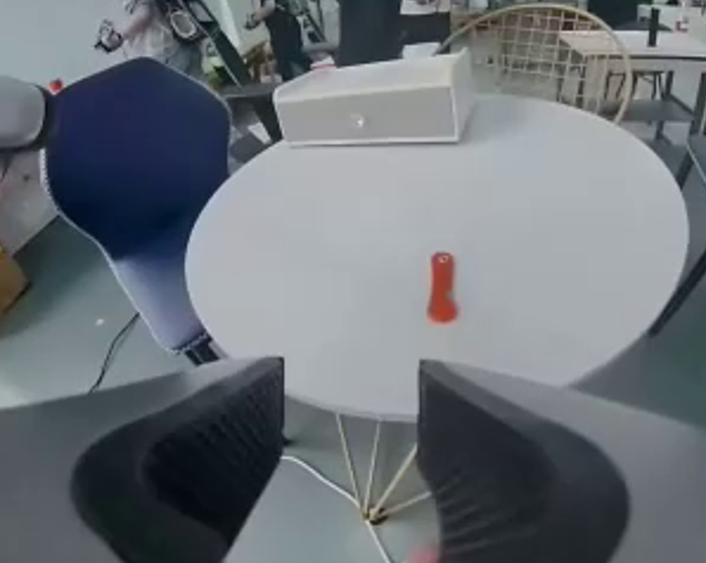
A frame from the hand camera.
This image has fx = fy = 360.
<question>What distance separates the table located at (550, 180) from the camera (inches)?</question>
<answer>11.5 inches</answer>
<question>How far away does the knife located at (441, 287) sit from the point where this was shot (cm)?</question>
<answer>23.7 centimetres</answer>
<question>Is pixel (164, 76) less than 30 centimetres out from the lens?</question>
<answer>nope</answer>
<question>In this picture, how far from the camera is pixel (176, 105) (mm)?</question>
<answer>718 millimetres</answer>
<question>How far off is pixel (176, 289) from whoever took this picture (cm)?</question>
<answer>66.6 centimetres</answer>
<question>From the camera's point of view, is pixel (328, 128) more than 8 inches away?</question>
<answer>yep</answer>
